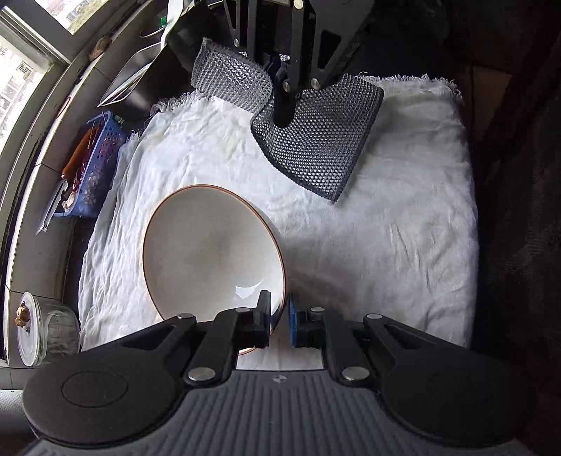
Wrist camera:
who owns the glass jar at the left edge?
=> Can't tell from the photo.
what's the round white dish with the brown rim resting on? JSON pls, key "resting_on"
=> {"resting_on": "white cloth"}
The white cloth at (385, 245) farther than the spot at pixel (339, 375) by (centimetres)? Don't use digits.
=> Thirteen centimetres.
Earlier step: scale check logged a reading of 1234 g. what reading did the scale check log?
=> 1234 g
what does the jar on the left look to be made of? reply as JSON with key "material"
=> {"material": "glass"}
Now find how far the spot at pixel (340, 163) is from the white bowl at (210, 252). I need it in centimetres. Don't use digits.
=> Twelve centimetres.
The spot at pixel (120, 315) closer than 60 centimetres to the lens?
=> Yep.
